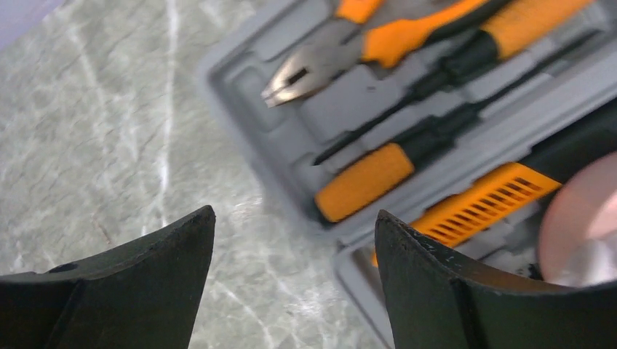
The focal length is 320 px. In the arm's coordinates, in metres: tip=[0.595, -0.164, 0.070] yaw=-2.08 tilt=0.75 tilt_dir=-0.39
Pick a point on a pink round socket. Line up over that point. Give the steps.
Pink round socket: pixel (579, 221)
Where the gripper would land: (303, 199)
Offset right in the picture: about 0.131 m
Offset up in the picture: about 0.000 m
Picture right, in the arm's axes = (cos(yaw), sin(yaw)) = (cos(-2.08), sin(-2.08)) = (-0.487, -0.873)
Picture up, in the arm's axes = (-sin(yaw), cos(yaw)) = (0.873, -0.487)
Move = offset right * picture right + offset up * picture up = 0.131 * (-0.487, -0.873) + 0.000 * (0.873, -0.487) = (-0.064, -0.114) m
Target = tip + move = (0.595, -0.164) + (-0.064, -0.114) = (0.531, -0.278) m
Length of the move = sqrt((-0.064)^2 + (-0.114)^2) = 0.131 m
Lined up already (within 0.02 m)? 0.131 >= 0.02, so no
